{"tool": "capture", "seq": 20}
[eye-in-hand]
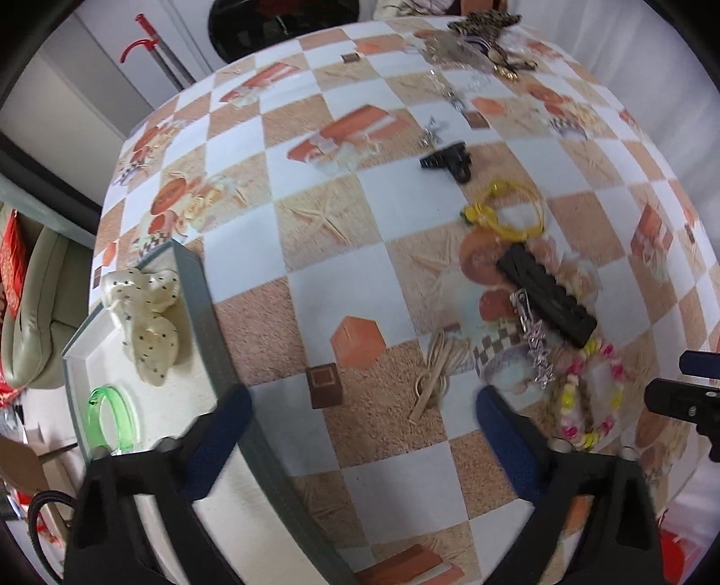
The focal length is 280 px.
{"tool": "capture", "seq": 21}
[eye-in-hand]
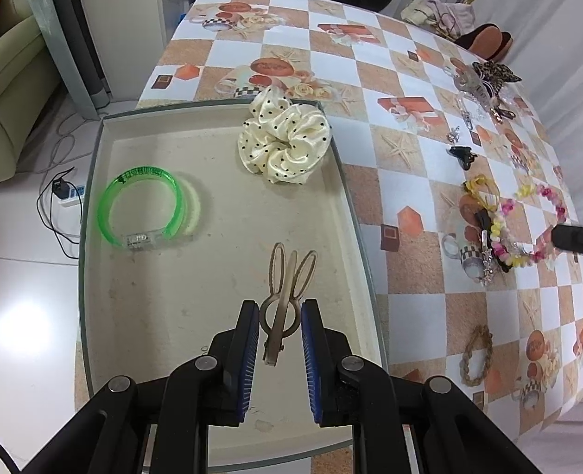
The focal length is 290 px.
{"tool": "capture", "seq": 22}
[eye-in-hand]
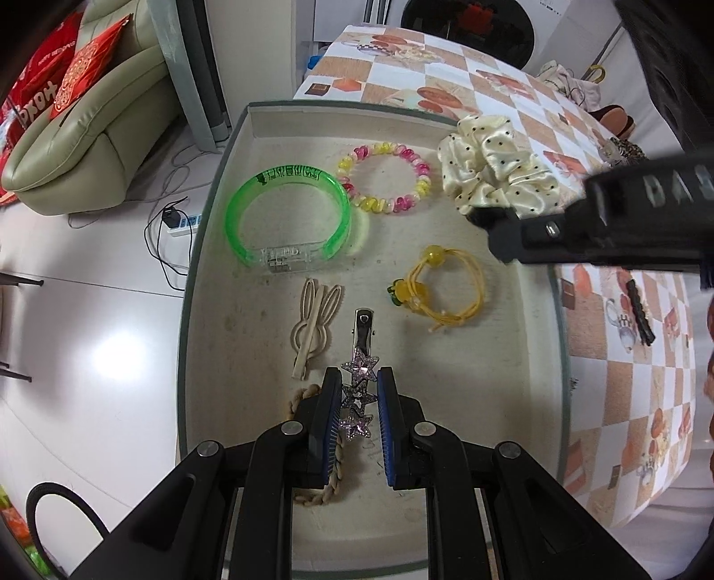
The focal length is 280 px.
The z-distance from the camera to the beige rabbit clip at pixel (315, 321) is 15cm.
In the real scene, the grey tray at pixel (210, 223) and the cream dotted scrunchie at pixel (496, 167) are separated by 18cm, point to point.
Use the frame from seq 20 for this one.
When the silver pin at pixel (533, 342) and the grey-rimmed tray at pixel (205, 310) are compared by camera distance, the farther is the grey-rimmed tray.
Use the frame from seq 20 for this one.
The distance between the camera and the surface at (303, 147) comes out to 20cm.
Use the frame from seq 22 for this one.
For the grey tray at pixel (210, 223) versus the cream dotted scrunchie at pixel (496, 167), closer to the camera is the grey tray.
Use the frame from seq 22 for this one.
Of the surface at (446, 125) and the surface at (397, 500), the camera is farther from the surface at (446, 125).
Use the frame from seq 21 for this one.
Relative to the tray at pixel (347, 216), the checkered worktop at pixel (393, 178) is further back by 6cm.
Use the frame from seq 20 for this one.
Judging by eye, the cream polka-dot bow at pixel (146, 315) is 13cm from the camera.
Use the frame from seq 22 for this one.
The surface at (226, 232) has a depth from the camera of 14cm.
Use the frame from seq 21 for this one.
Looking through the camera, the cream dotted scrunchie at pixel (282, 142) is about 23cm away.
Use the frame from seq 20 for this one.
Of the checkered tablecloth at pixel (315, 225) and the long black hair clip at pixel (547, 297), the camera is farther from the checkered tablecloth.
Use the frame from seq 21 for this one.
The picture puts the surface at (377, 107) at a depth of 32cm.
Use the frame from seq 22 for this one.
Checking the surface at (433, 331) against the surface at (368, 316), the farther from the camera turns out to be the surface at (433, 331).
